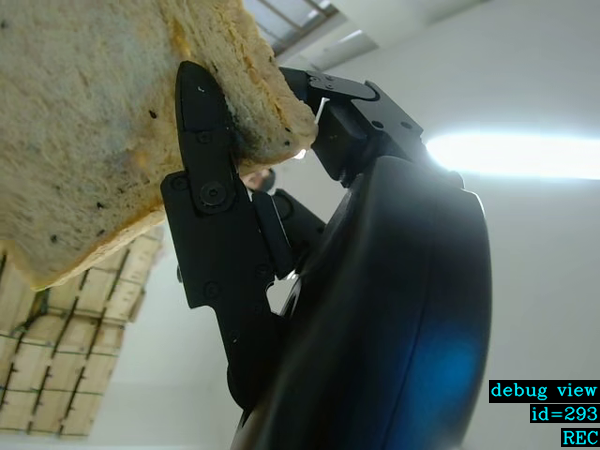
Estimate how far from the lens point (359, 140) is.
9 cm
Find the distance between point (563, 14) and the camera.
137 cm
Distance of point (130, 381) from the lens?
344 cm
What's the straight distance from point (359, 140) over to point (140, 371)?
430 cm
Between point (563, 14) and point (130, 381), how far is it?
500 cm
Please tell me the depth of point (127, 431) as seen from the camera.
314 cm
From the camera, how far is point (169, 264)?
352 cm
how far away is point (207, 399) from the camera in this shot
367 cm
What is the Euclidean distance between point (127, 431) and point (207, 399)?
94 cm
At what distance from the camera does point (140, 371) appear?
347 cm
